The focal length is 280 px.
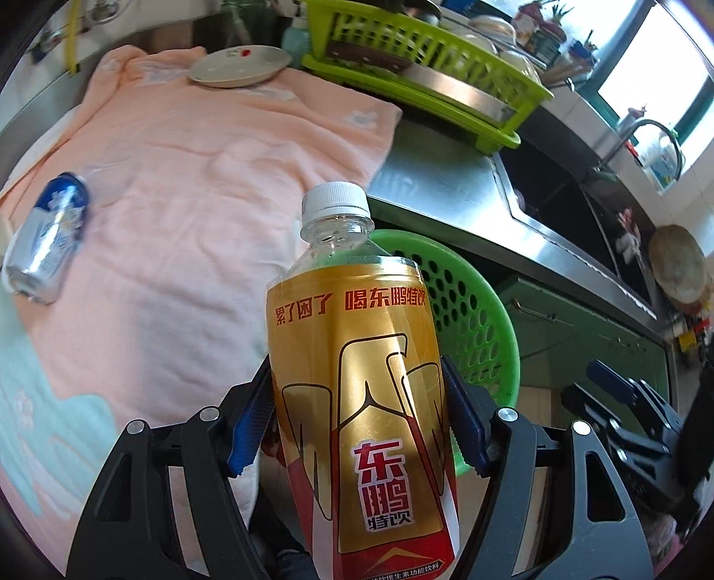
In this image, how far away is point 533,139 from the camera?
57.8 cm

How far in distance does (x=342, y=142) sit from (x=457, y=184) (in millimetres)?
169

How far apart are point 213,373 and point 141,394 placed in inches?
2.36

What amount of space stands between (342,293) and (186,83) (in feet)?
1.624

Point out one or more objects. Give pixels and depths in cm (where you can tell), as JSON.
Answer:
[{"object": "plate", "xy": [238, 67], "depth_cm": 33.6}, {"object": "pink towel", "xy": [200, 178], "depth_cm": 22.3}, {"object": "blue-and-silver can", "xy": [46, 242]}, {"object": "gold-and-red plastic bottle", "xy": [357, 379], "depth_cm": 7.7}, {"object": "lime dish rack", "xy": [423, 67], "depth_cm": 28.9}, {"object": "basket", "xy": [482, 321], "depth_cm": 32.4}]

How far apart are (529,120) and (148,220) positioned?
835 mm

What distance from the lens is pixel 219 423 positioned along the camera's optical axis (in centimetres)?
6.9

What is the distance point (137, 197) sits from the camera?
19.6cm

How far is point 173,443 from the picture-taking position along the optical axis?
0.062m

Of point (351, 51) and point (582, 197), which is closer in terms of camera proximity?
point (351, 51)

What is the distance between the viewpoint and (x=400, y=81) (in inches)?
12.81

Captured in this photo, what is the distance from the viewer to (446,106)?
1.119 feet

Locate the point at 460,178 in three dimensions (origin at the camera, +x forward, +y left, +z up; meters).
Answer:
(0.354, -0.146, 0.158)

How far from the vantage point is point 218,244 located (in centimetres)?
20.2

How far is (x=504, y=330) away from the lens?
0.296 metres

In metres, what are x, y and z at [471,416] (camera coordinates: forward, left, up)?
(0.077, -0.036, -0.041)

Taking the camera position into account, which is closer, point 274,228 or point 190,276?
point 190,276

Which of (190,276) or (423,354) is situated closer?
(423,354)
